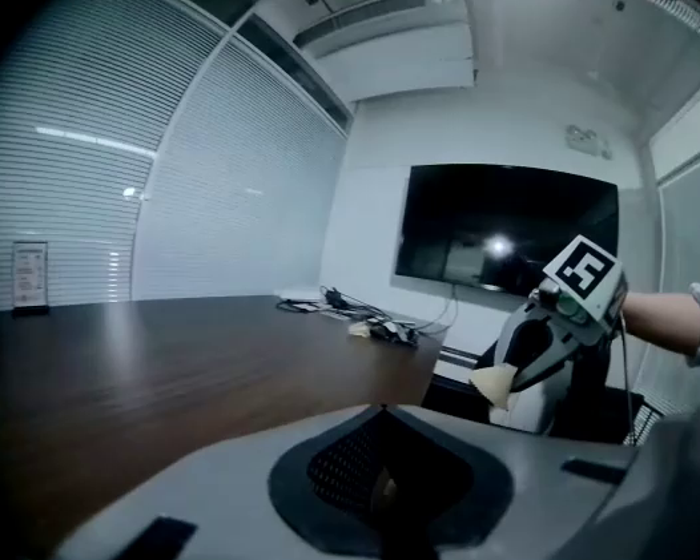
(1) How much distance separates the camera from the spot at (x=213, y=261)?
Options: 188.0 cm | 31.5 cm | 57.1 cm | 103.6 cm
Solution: 103.6 cm
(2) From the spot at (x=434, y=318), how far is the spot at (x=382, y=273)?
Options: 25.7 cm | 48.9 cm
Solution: 48.9 cm
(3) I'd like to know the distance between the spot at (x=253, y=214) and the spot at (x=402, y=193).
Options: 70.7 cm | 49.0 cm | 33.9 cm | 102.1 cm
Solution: 102.1 cm
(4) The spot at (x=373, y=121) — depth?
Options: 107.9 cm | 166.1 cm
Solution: 166.1 cm
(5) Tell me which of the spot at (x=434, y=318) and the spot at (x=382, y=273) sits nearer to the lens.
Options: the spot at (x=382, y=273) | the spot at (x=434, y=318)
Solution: the spot at (x=434, y=318)
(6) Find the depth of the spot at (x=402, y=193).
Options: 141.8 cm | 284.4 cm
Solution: 141.8 cm
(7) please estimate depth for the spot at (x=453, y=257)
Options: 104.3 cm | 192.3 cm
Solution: 104.3 cm
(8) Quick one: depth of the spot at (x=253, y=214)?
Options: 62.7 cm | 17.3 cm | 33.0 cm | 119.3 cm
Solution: 119.3 cm
